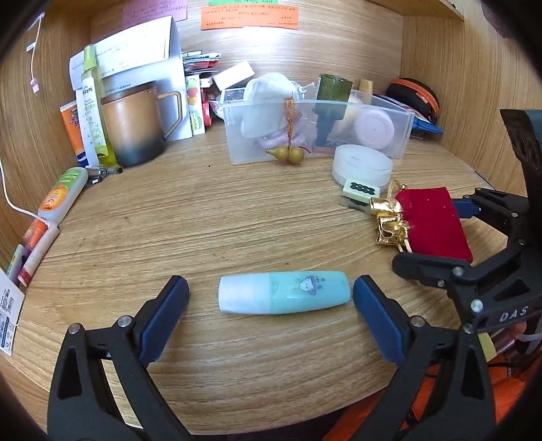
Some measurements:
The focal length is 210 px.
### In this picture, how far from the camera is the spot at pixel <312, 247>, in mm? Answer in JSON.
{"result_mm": 143}

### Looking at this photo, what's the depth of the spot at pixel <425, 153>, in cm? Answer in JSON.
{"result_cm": 30.6}

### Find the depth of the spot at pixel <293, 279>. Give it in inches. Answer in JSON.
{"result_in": 4.2}

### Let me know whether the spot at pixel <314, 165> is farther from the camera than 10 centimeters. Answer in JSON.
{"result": true}

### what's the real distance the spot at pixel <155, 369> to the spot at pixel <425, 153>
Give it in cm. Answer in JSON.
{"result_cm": 47.4}

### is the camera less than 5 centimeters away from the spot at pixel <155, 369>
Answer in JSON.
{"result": false}

